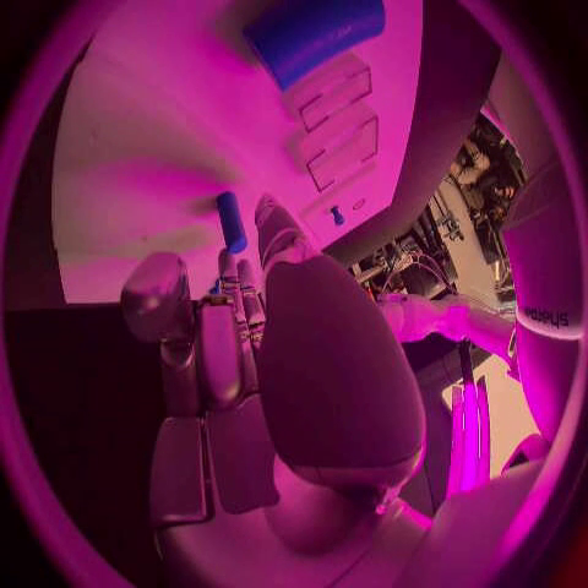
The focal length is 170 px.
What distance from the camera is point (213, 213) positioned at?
13.6 cm

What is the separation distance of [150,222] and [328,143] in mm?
152

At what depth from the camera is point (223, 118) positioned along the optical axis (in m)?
0.073

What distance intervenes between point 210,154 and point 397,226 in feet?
1.853

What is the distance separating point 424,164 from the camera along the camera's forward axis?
199 mm

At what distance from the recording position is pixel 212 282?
0.815 feet

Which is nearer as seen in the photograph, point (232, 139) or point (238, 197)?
point (232, 139)

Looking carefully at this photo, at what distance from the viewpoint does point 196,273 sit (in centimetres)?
20.5

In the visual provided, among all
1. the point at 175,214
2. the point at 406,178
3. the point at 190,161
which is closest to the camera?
the point at 190,161

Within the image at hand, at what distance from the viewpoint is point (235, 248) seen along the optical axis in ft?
0.364

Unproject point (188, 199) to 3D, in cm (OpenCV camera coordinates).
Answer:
(-8.1, -6.0, 10.8)

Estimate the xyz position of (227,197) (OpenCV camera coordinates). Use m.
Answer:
(-0.049, -0.059, 0.113)

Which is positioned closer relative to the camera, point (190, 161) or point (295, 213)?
point (190, 161)

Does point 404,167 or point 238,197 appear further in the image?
point 404,167

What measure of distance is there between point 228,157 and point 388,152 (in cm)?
18.4

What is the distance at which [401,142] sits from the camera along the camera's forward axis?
0.142m

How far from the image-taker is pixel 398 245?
1151 mm

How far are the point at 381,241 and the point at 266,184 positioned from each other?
0.559 metres

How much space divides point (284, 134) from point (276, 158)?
0.019m

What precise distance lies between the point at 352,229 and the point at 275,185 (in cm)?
23.7

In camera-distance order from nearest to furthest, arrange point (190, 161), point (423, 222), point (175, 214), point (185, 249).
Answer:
point (190, 161), point (175, 214), point (185, 249), point (423, 222)

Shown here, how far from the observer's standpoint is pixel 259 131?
0.301 ft

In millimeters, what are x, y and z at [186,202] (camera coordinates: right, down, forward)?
(-84, -58, 110)
